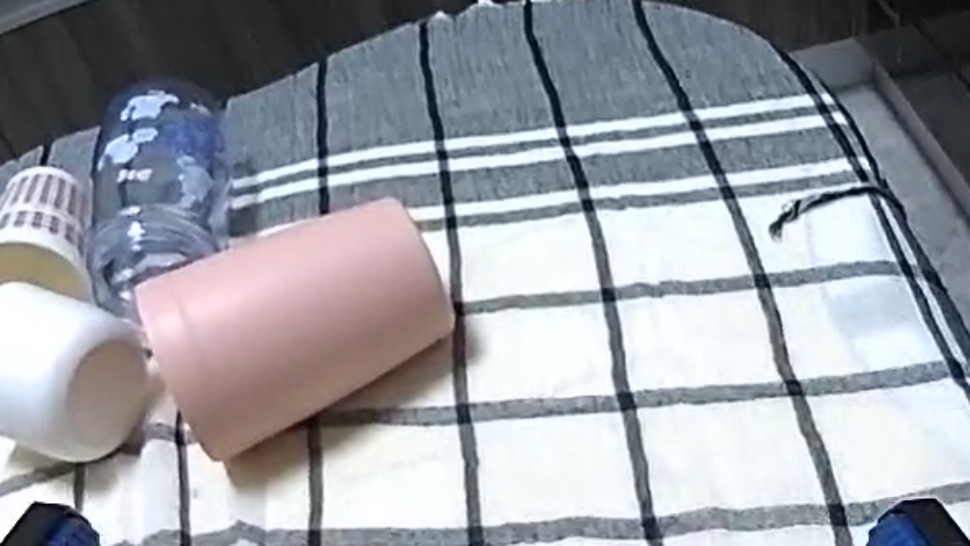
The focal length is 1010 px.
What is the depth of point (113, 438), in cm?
38.6
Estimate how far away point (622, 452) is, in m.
0.341
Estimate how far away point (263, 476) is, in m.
0.372
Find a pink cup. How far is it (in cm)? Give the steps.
Pixel: (263, 332)
Edges: (165, 381), (428, 250)
Span in the image = sqrt((428 - 165)^2 + (381 - 250)^2) = 294 px
Actual span: about 10.6 cm
Depth = focal length * actual span / span in the image = 1010 * 10.6 / 294 = 36.4 cm
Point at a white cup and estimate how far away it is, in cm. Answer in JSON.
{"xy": [54, 376], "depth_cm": 36.3}
